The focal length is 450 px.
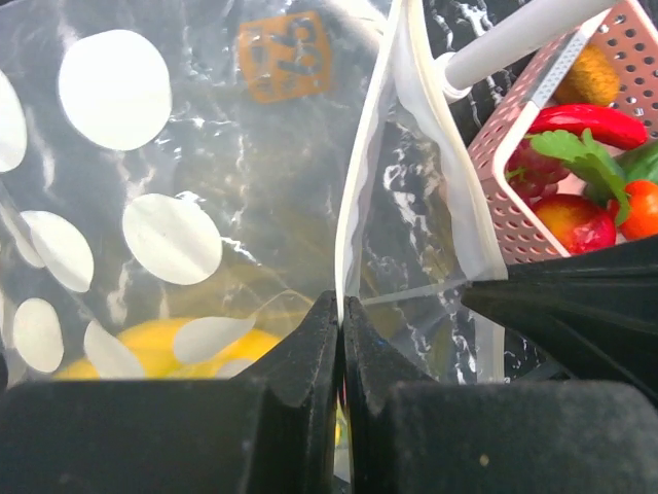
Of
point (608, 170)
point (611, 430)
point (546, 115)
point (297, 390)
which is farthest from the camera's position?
point (546, 115)

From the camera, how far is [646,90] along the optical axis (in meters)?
0.382

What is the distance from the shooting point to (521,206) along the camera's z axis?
29.1 cm

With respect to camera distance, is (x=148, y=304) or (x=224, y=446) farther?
(x=148, y=304)

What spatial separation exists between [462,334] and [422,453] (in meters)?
0.359

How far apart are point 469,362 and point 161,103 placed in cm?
30.7

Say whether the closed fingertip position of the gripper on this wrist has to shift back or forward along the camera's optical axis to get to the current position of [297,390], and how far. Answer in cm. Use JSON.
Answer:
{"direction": "back", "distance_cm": 7.7}

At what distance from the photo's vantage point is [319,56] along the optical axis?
32.8 centimetres

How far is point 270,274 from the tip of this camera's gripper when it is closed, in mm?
170

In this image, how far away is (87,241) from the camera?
11.06 inches

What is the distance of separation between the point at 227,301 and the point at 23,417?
0.916 feet

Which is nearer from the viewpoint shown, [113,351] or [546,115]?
[113,351]

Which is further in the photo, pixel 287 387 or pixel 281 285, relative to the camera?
pixel 281 285

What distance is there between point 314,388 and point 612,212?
0.363m

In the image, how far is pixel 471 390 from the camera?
33mm

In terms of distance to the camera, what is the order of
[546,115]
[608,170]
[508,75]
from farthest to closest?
1. [508,75]
2. [546,115]
3. [608,170]

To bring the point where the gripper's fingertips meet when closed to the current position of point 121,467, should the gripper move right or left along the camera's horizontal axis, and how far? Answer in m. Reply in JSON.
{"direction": "left", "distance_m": 0.018}

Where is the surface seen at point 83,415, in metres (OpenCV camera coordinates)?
(-0.018, 0.012, 0.032)

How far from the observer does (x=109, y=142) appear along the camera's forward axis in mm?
285

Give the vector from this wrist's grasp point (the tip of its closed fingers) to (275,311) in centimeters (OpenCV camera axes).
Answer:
(-4.1, 2.6, 16.4)

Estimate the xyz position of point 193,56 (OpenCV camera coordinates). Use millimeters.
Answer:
(-90, -127, 301)

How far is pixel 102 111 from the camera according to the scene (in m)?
0.284

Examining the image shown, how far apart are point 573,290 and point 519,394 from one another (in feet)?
0.421

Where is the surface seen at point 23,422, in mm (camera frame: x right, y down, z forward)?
(-22, 13, 32)

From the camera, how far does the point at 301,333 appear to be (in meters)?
0.106

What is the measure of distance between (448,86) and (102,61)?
9.01 inches

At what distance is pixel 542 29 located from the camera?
236 millimetres
